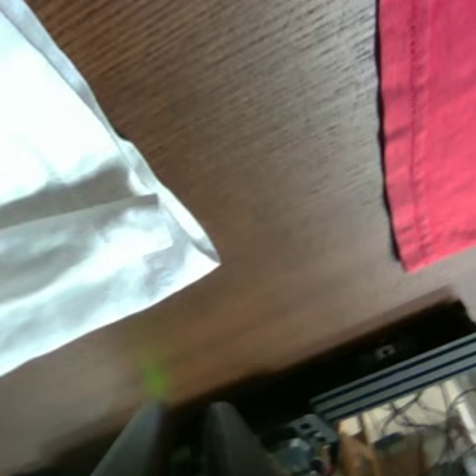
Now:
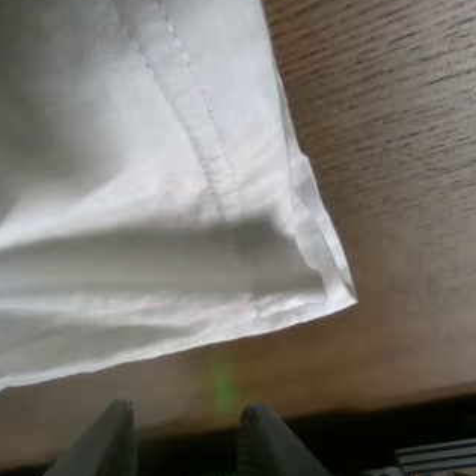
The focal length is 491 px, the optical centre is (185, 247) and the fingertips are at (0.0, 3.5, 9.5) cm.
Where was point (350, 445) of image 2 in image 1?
[268, 401]
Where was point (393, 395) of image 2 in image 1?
[296, 349]
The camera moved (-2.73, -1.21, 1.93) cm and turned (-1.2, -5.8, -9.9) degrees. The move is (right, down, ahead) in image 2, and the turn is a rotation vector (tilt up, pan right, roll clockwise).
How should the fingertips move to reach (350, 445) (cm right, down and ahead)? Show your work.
Match in image 1: (268, 401)
Lens distortion: small
With the camera's turn undone = (268, 401) rotated by (1.2, 5.8, 9.9) degrees = (292, 409)
Disparity in x = 292 - 350 = -58 px
Pixels from centre = 292 - 185 = 107 px
Depth = (focal length * move right - pixels from centre * move ahead) / disparity = (491 * (-2.73) - 107 * 1.93) / (-58) = (-1340.43 - 206.51) / (-58) = -1546.94 / (-58) = 26.7 cm
Right of the camera = (x - centre x) * depth / focal length = (350 - 185) * 26.7 / 491 = 9.0 cm
Down from the camera = (y - centre y) * depth / focal length = (445 - 247) * 26.7 / 491 = 10.8 cm
From the fingertips = (right, down, depth) - fingertips = (9.0, 10.8, 26.7) - (0.0, 3.5, 9.5) = (9.0, 7.3, 17.2) cm
Between the fingers? no
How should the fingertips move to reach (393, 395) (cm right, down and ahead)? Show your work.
Match in image 1: (296, 349)
Lens distortion: small
With the camera's turn undone = (296, 349) rotated by (1.2, 5.8, 9.9) degrees = (330, 363)
Disparity in x = 330 - 393 = -63 px
Pixels from centre = 330 - 185 = 145 px
Depth = (focal length * move right - pixels from centre * move ahead) / disparity = (491 * (-2.73) - 145 * 1.93) / (-63) = (-1340.43 - 279.85) / (-63) = -1620.28 / (-63) = 25.7 cm
Right of the camera = (x - centre x) * depth / focal length = (393 - 185) * 25.7 / 491 = 10.9 cm
Down from the camera = (y - centre y) * depth / focal length = (395 - 247) * 25.7 / 491 = 7.7 cm
From the fingertips = (right, down, depth) - fingertips = (10.9, 7.7, 25.7) - (0.0, 3.5, 9.5) = (10.9, 4.2, 16.2) cm
Between the fingers? no
